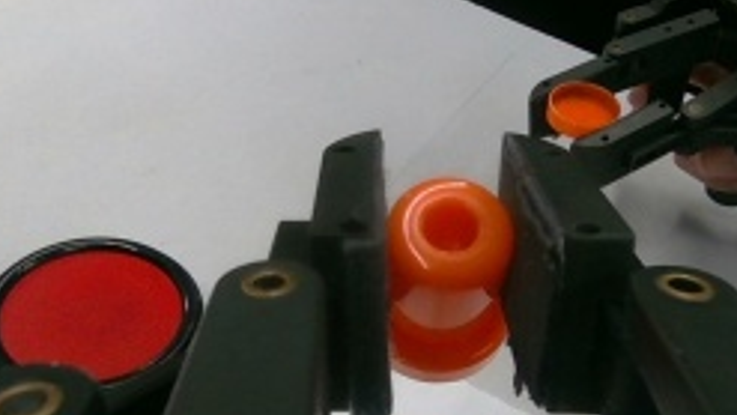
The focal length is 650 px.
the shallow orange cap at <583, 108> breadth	1 inch.
